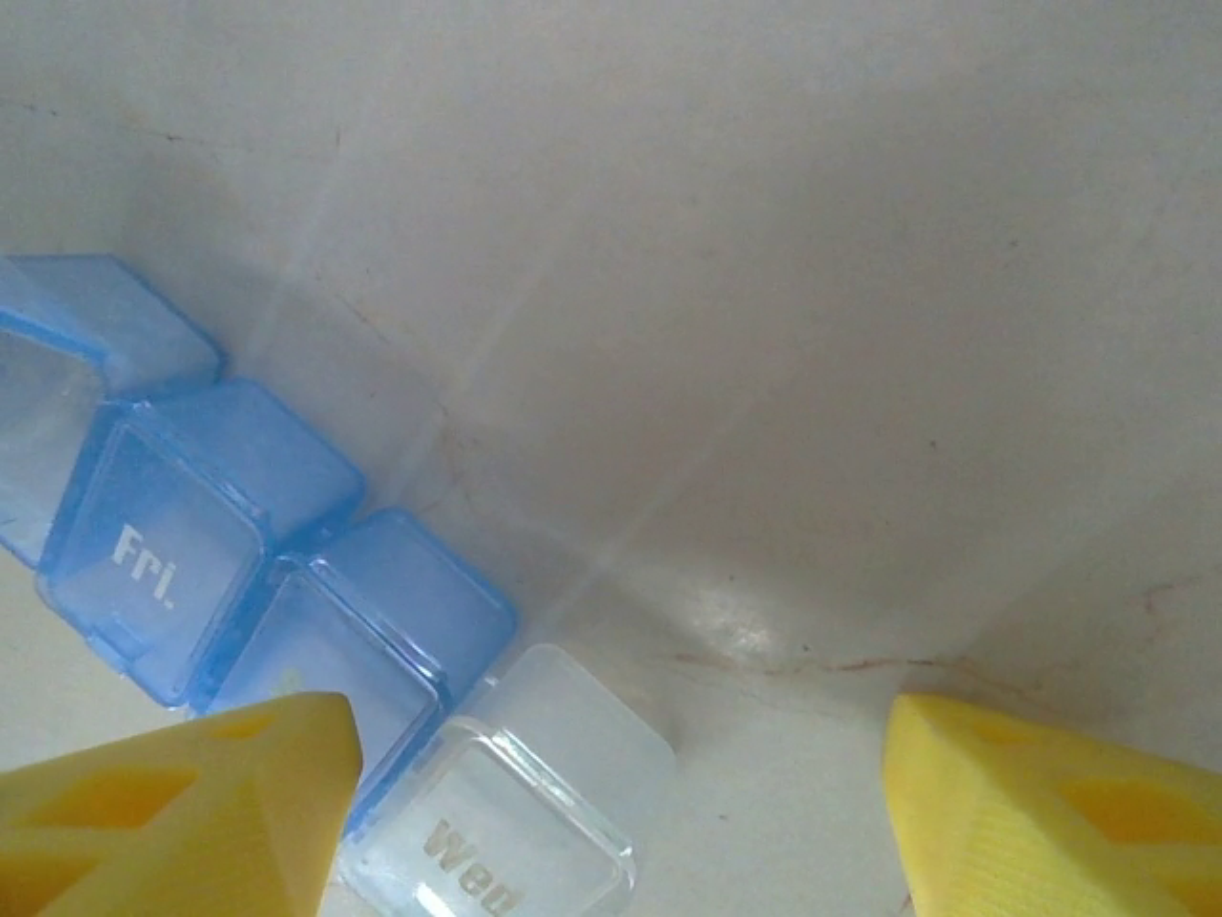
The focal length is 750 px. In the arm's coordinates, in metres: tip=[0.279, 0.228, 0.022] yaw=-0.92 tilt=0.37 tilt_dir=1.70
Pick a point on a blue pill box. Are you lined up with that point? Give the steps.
Blue pill box: at (193, 486)
Spot straight below the gripper: (638, 688)
Error right in the image ≈ -0.051 m
Error up in the image ≈ 0.030 m
Image right, in the arm's axes = (cos(yaw), sin(yaw)) = (cos(-0.92), sin(-0.92)) = (0.606, -0.796)
Image up, in the arm's axes = (-sin(yaw), cos(yaw)) = (0.796, 0.606)
Move = error right × image right + error up × image up = -0.051 × (0.606, -0.796) + 0.030 × (0.796, 0.606) = (-0.007, 0.059) m
Goal = tip + move = (0.279, 0.228) + (-0.007, 0.059) = (0.272, 0.287) m
Length of the move = √((-0.007)² + 0.059²) = 0.059 m
Lined up (within 0.02 m)? 0.059 ≥ 0.02, so no
